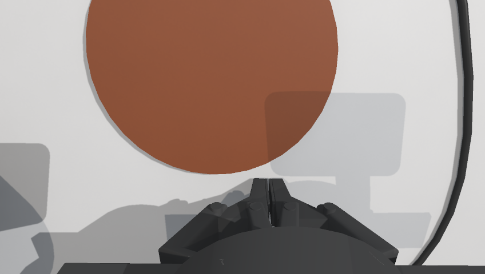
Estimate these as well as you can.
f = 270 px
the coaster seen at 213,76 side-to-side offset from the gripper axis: left 0.9 inches
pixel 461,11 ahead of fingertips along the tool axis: 0.3 inches
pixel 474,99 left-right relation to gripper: right
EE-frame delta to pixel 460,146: right 3.5 inches, up 0.8 inches and forward 0.3 inches
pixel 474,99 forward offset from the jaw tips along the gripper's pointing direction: 0.4 inches
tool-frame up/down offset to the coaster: up 2.1 inches
